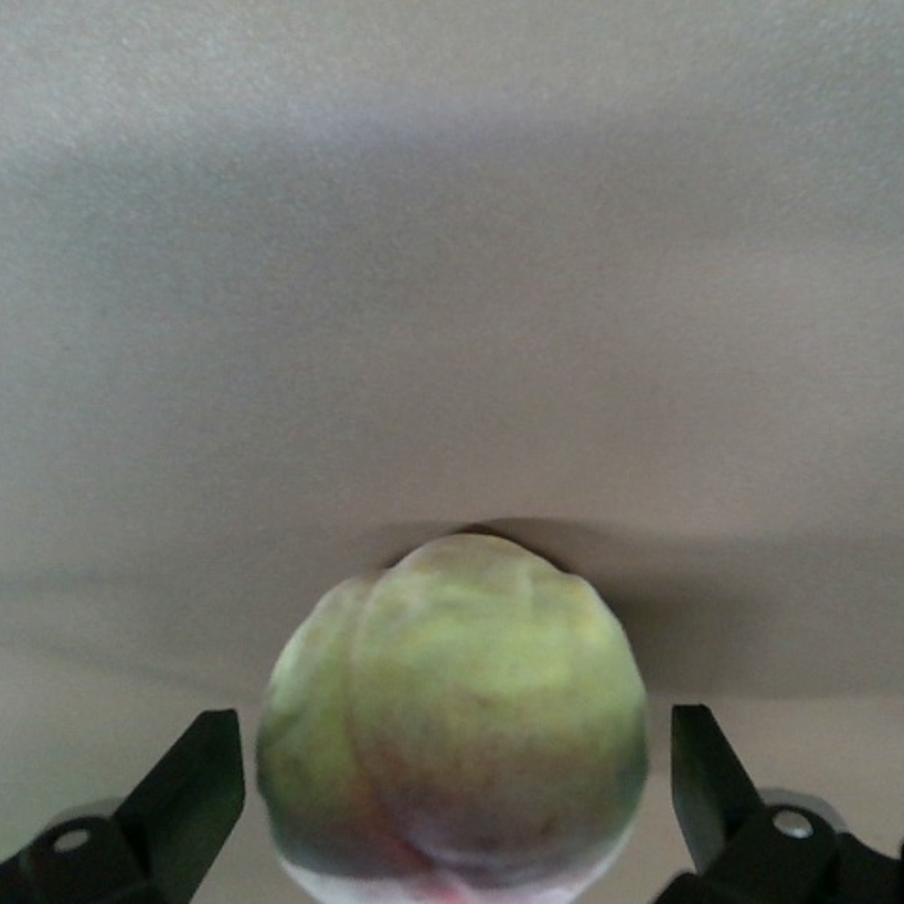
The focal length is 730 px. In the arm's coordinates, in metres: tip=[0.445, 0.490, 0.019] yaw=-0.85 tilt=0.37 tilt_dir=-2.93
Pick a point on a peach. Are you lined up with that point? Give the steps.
Peach: at (452, 737)
Where the gripper would land: (475, 661)
Gap right in the image: about 0.007 m, ignoring height (the point only appears left of the landing spot because of the viewpoint)
Gap up in the image: about 0.027 m, ignoring height (the point only appears below the landing spot because of the viewpoint)
Image right, in the arm's axes = (cos(yaw), sin(yaw)) = (cos(-0.85), sin(-0.85)) = (0.660, -0.751)
Image up, in the arm's axes = (-sin(yaw), cos(yaw)) = (0.751, 0.660)
Move = gap right * image right + gap up * image up = 0.007 * (0.660, -0.751) + 0.027 * (0.751, 0.660) = (0.025, 0.013) m
New position = tip + move = (0.445, 0.490) + (0.025, 0.013) = (0.470, 0.503) m
Distance to move = sqrt(0.025^2 + 0.013^2) = 0.028 m
Lined up (within 0.02 m)? 0.028 >= 0.02, so no
